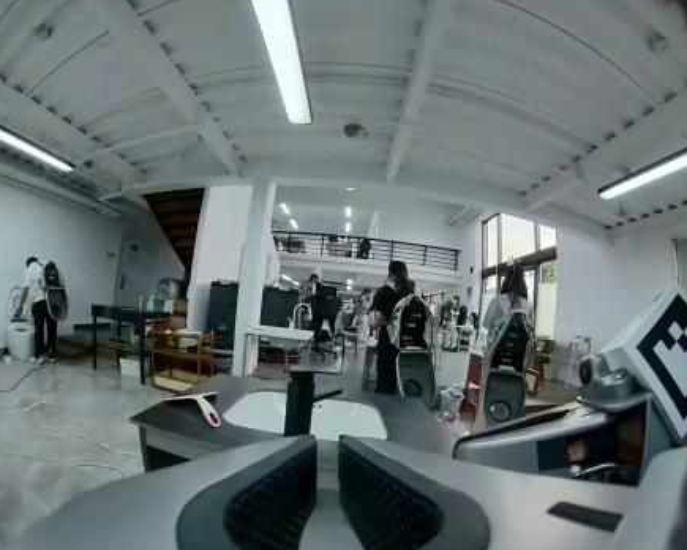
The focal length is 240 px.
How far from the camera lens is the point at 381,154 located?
272.8cm

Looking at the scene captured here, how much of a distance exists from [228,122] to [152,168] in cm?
178.7

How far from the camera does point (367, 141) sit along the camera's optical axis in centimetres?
254.0

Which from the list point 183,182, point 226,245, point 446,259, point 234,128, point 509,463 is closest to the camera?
point 509,463

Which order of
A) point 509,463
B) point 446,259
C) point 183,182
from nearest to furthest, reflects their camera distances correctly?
point 509,463 → point 183,182 → point 446,259

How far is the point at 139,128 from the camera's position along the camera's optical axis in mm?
2091

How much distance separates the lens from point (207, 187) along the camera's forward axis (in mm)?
3138

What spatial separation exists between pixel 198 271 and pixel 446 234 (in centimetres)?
676.1

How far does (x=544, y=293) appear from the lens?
468.6cm

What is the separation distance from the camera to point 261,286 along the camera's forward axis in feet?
9.418

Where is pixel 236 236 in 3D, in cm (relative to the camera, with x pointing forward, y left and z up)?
(388.9, 181.7, 70.2)

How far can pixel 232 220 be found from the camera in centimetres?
375.1

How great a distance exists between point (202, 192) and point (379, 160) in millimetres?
2733

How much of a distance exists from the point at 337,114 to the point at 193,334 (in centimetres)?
266.2

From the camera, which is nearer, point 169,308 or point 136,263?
point 169,308

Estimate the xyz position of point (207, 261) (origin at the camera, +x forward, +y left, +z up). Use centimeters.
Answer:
(316.6, 194.3, 24.3)

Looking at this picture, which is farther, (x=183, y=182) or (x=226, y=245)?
(x=226, y=245)

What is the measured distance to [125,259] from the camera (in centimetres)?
381.8

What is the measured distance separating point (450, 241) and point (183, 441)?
7.866 m

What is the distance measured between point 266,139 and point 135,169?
2232mm

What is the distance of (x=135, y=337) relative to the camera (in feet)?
7.931

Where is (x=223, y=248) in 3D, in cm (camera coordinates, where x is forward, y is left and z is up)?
(355.2, 188.4, 45.7)

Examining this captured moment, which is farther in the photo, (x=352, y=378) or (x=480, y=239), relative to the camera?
(x=480, y=239)
